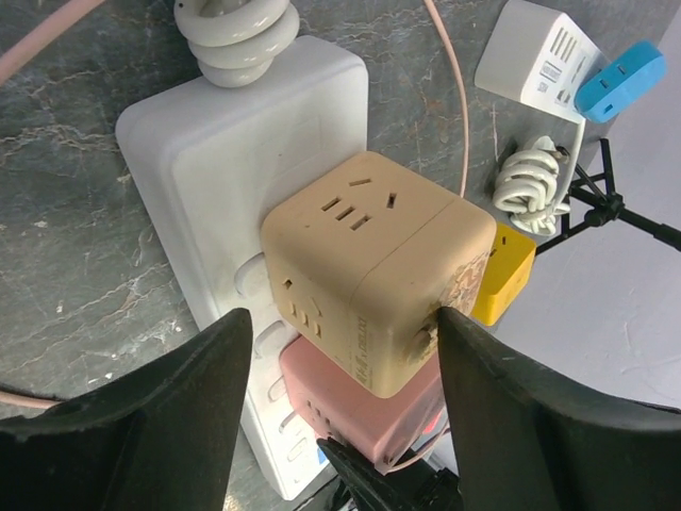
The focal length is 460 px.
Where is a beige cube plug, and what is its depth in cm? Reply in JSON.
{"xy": [376, 242], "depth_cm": 13.6}
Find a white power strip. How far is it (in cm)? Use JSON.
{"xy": [226, 148], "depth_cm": 12.4}
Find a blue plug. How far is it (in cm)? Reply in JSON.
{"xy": [627, 79], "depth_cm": 29.9}
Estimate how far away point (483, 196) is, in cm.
38.2
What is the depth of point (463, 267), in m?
0.14
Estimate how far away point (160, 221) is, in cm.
14.0
